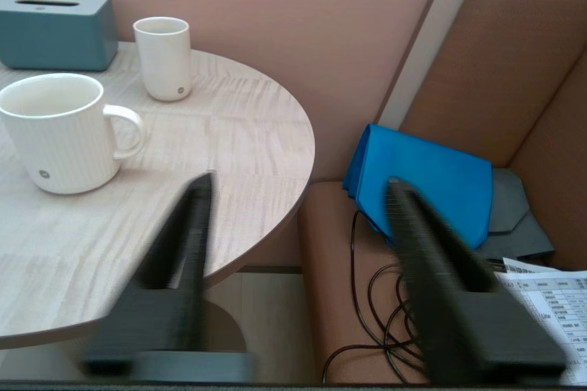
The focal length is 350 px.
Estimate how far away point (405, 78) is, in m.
0.731
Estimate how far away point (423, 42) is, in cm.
67.7
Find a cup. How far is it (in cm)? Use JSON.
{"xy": [62, 133], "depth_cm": 31.0}
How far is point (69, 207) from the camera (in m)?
0.354
